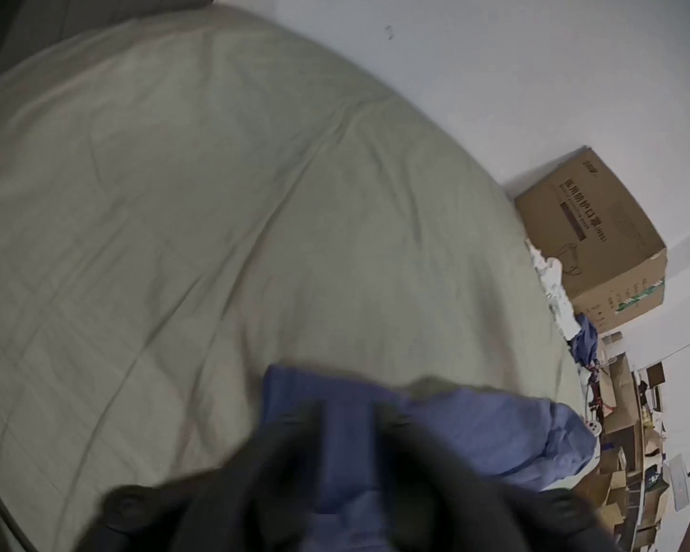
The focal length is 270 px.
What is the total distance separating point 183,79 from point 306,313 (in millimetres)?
341

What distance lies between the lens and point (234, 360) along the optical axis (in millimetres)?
158

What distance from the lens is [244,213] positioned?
21.7 centimetres

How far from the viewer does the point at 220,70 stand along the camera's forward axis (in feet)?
0.991

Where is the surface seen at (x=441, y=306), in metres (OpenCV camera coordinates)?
(0.119, 0.037, 0.319)

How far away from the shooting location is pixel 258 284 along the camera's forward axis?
195 mm

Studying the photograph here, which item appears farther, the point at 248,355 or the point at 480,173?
the point at 480,173

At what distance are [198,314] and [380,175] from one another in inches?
12.62

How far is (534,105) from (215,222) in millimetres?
1176

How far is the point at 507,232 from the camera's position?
720 millimetres

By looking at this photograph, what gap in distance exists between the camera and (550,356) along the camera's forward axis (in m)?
0.516

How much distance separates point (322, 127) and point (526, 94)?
92.7cm

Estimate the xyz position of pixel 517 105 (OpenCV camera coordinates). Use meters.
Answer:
(0.656, -0.667, 0.764)

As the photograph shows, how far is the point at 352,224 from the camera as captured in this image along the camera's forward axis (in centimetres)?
29.3

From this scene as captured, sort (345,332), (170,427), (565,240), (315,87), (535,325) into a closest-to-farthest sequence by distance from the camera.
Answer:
1. (170,427)
2. (345,332)
3. (315,87)
4. (535,325)
5. (565,240)

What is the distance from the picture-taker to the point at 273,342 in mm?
180

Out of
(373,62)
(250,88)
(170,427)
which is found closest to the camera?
(170,427)

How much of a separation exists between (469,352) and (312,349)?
0.723ft

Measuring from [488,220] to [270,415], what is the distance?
681mm

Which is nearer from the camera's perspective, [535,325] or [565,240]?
[535,325]

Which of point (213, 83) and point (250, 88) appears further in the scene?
point (250, 88)

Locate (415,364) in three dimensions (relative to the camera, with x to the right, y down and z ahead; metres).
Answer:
(0.069, 0.086, 0.248)

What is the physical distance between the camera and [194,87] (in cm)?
25.4
